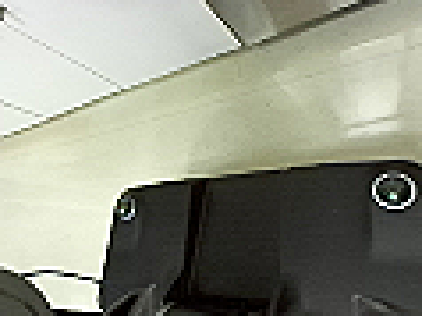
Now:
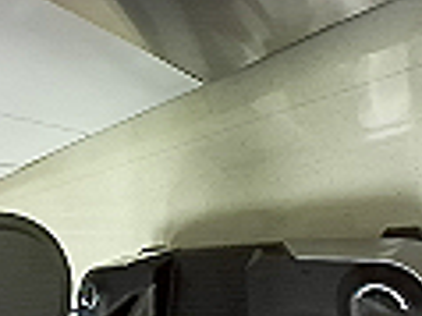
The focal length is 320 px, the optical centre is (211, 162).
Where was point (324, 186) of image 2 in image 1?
[338, 140]
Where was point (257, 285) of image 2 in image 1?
[287, 188]
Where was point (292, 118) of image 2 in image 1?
[315, 83]
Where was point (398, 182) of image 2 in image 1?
[403, 138]
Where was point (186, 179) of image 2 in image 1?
[210, 133]
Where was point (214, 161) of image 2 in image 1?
[239, 118]
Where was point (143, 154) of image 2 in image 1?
[171, 111]
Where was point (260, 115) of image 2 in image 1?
[286, 79]
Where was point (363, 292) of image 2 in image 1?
[378, 180]
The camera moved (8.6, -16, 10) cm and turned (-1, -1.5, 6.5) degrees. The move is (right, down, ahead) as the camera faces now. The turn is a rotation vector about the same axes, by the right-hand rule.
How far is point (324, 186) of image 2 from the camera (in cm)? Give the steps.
Same point in image 1: (338, 140)
Lens distortion: small
Corrected for the turn = (338, 140) rotated by (1, 1.5, -6.5) degrees = (344, 119)
Parallax in y = 119 - 186 = -67 px
Pixels from centre = 119 - 162 = -43 px
Depth = (focal length * move down - pixels from centre * move ahead) / parallax = (320 * (-16) - (-43) * 10) / (-67) = (-5120 - (-430)) / (-67) = -4690 / (-67) = 70.0 cm
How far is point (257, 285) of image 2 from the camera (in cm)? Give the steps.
Same point in image 1: (287, 188)
Lens distortion: small
Corrected for the turn = (287, 188) rotated by (1, 1.5, -6.5) degrees = (298, 173)
Parallax in y = 173 - 285 = -112 px
Pixels from centre = 173 - 162 = 11 px
Depth = (focal length * move down - pixels from centre * move ahead) / parallax = (320 * (-16) - 11 * 10) / (-112) = (-5120 - 110) / (-112) = -5230 / (-112) = 46.7 cm
